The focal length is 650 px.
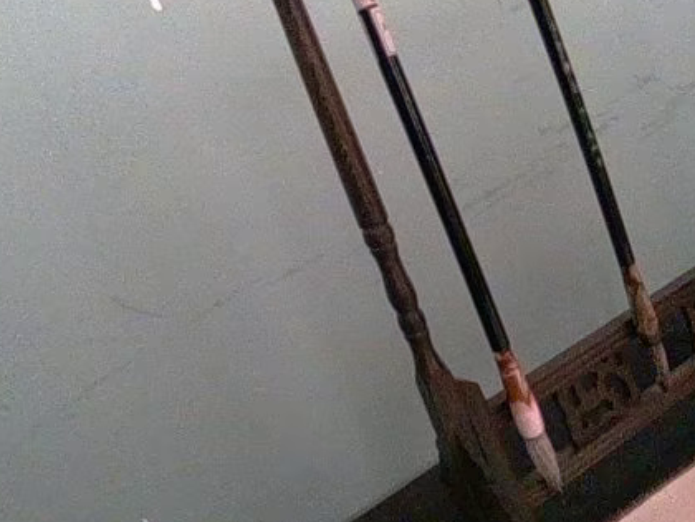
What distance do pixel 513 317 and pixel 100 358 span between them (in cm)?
27.3

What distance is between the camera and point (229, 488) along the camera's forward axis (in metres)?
0.417

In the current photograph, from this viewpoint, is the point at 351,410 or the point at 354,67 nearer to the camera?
the point at 354,67

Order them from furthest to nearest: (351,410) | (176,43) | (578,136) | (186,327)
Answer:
(351,410)
(186,327)
(176,43)
(578,136)

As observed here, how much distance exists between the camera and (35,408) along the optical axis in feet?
1.226

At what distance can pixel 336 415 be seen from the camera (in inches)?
16.96

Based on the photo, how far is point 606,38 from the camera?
0.441m

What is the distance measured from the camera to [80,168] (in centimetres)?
35.8

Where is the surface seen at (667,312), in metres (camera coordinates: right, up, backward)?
(0.141, -0.023, -0.282)

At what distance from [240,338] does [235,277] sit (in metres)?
0.039

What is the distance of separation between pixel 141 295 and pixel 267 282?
74 mm

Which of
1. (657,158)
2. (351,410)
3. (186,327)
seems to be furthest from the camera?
(657,158)

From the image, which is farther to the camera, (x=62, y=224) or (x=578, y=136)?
(x=62, y=224)

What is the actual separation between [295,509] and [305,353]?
0.107 metres

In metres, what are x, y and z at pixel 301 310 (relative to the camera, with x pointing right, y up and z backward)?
(-0.028, -0.031, -0.411)

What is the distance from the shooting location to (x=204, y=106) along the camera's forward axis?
1.218ft

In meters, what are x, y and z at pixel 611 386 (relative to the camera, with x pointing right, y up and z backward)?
(0.112, -0.054, -0.275)

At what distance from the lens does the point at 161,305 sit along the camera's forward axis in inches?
15.15

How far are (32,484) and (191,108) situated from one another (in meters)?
0.236

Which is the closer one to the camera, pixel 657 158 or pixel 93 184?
pixel 93 184

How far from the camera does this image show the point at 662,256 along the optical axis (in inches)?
19.18

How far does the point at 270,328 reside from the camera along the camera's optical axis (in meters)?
0.407

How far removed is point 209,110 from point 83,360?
16.1 centimetres
